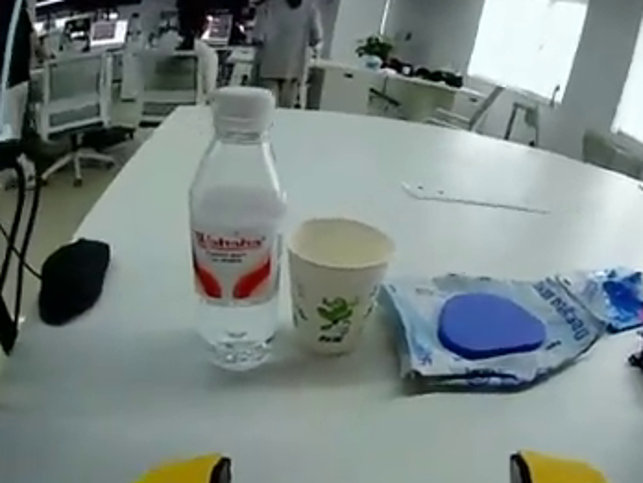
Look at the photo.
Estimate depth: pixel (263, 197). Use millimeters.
~201 mm.
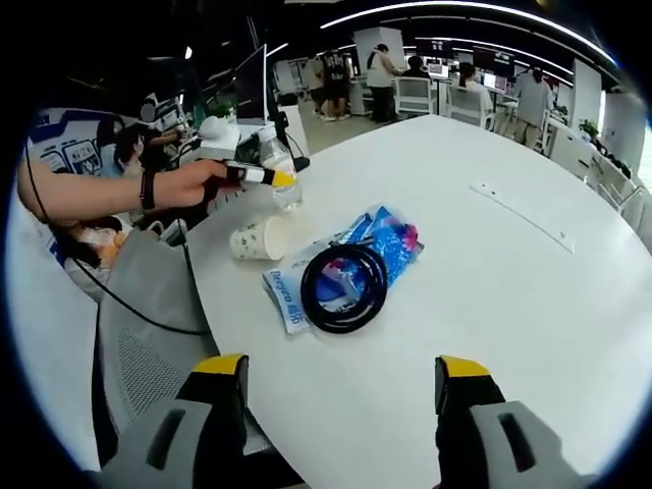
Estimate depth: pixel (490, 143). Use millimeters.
~567 mm.
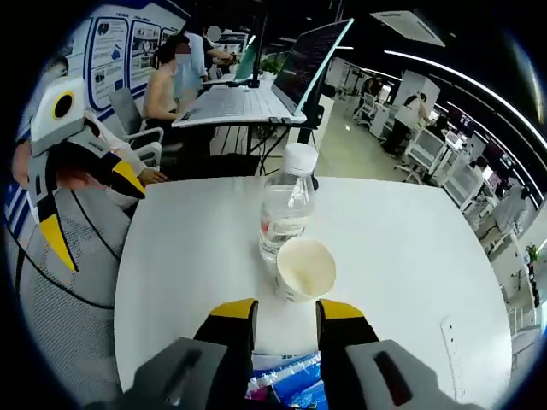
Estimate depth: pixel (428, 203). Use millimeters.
~500 mm.
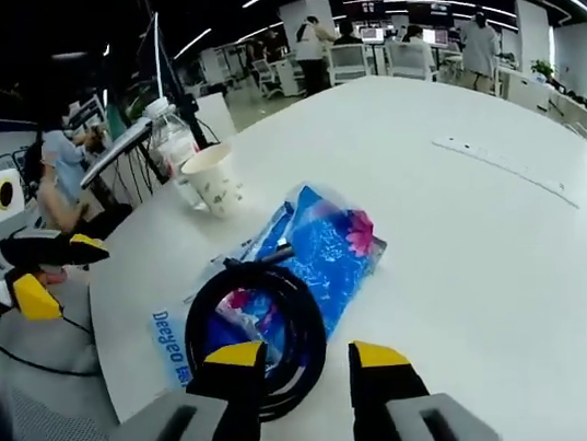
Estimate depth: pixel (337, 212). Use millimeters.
~192 mm.
